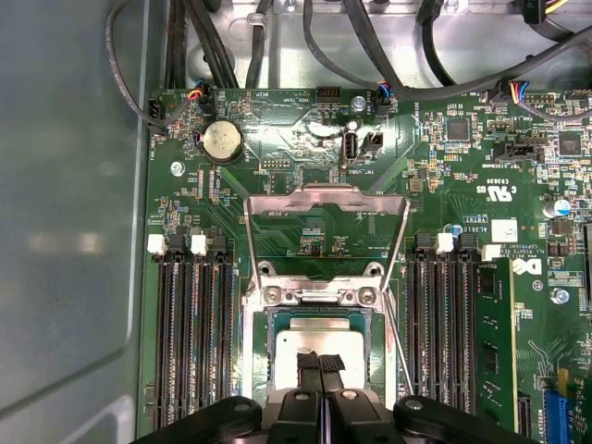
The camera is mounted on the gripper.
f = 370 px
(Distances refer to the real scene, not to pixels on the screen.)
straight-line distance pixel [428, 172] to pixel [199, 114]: 12.4 centimeters
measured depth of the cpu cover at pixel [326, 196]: 12.8 centimeters
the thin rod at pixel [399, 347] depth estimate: 17.9 centimeters
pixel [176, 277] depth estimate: 18.3 centimeters
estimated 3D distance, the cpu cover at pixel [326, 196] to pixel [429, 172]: 8.7 centimeters
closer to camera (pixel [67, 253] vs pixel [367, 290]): pixel [67, 253]
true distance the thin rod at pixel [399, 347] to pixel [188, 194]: 13.2 centimeters
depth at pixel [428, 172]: 18.9 centimeters
